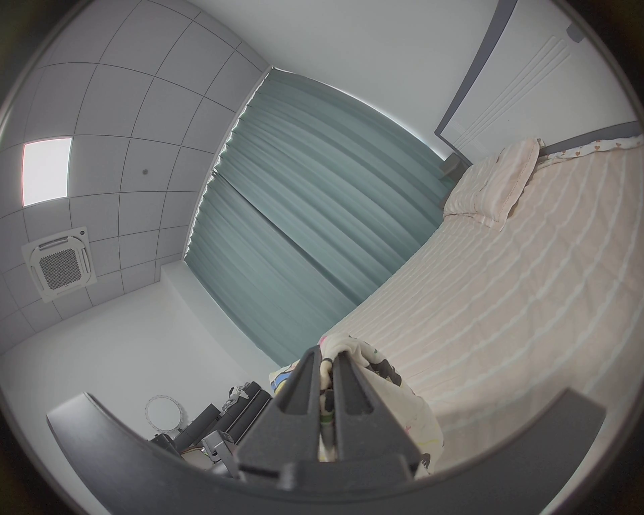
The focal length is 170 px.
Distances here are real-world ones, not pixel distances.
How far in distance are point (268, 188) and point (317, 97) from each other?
1.102 metres

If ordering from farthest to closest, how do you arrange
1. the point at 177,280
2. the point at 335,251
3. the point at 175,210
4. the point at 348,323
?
the point at 177,280, the point at 175,210, the point at 335,251, the point at 348,323

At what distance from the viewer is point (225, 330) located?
2.319 meters

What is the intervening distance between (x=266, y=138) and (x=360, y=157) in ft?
3.516

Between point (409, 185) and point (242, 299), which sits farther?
point (242, 299)

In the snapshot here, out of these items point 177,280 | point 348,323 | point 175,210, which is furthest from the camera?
point 177,280

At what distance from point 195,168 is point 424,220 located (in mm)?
2682

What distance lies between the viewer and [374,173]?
1421 millimetres

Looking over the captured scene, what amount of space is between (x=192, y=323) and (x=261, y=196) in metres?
2.224

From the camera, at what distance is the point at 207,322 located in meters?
2.223

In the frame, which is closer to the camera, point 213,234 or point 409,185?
point 409,185

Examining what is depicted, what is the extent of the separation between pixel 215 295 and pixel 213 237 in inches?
37.65

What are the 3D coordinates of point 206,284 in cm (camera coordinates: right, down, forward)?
(-192.0, 43.8, 255.8)

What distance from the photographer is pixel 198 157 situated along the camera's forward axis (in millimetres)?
1694

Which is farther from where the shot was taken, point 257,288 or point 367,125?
point 257,288

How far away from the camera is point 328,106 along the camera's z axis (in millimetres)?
1369

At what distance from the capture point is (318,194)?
1.625 m

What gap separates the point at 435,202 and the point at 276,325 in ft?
7.584

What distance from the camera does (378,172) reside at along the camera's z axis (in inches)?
55.44

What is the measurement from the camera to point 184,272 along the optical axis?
2518mm

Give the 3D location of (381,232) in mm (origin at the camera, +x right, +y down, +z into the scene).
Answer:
(549, -232, 1517)

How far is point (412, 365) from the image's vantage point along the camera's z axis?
424mm

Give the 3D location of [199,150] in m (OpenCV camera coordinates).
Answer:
(-1.490, -1.316, 1.636)
